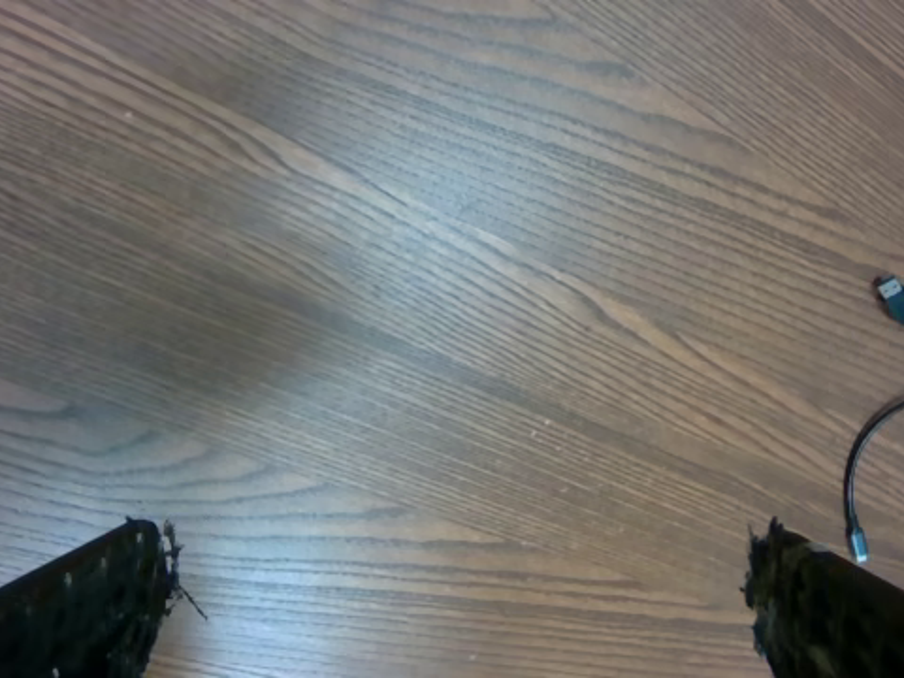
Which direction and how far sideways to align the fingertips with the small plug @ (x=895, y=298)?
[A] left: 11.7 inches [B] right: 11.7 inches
[B] right: 11.7 inches
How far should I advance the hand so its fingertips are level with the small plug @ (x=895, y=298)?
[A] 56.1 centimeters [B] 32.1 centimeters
[B] 32.1 centimeters
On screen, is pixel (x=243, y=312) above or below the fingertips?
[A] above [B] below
[A] above
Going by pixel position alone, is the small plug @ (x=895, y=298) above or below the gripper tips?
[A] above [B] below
[A] above
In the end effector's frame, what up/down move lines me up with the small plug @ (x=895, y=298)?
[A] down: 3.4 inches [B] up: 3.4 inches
[A] down: 3.4 inches
